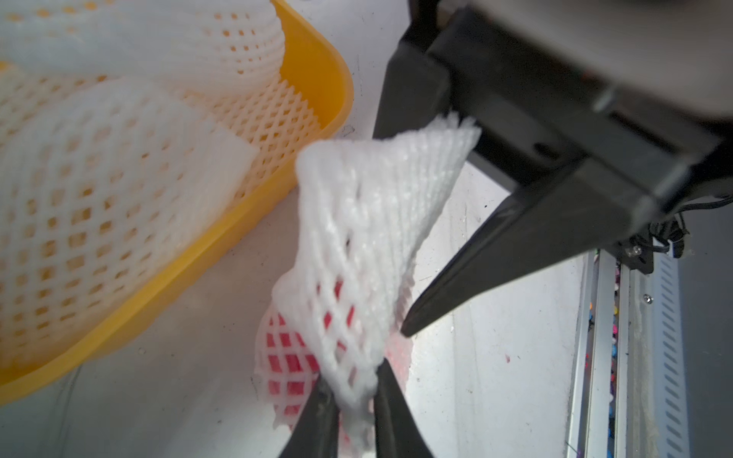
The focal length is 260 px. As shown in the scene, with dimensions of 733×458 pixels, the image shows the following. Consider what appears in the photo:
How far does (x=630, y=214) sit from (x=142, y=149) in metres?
0.15

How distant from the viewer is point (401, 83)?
0.08 m

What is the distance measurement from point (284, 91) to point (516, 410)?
289 mm

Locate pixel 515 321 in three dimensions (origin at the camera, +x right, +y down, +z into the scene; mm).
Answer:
(138, 80, 229)

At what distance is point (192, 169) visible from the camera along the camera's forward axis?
4.00 inches

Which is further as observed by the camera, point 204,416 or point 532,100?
point 204,416

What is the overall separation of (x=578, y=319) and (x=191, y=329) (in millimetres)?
333

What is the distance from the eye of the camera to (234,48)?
0.13 meters

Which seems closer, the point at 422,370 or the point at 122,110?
the point at 122,110

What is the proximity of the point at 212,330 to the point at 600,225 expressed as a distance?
19.3 centimetres

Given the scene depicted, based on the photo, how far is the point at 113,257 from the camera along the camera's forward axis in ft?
0.33

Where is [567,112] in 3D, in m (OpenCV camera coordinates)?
(0.053, -0.027, 0.066)

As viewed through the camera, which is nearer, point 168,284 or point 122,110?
point 122,110

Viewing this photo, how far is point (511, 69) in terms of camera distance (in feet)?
0.23

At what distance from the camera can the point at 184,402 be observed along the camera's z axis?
0.15 m

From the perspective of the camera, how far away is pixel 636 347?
0.26 metres

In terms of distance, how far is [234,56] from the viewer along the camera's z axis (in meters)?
0.13
